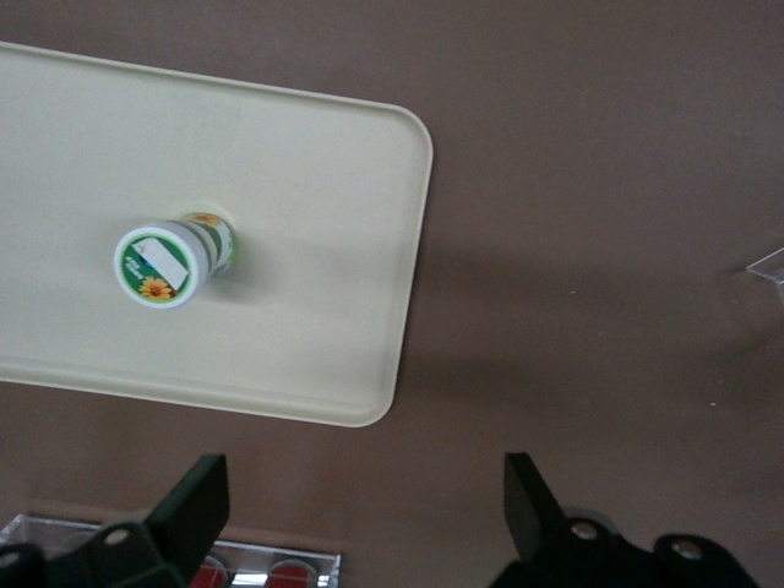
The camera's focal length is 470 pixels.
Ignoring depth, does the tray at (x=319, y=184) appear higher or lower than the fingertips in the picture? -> higher
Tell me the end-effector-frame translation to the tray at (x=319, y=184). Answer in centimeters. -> 5.2 cm to the left, then 11.1 cm up, then 22.5 cm forward
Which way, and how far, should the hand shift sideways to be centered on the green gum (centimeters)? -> 13.0 cm to the left
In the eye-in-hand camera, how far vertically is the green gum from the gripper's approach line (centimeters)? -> 5.6 cm up
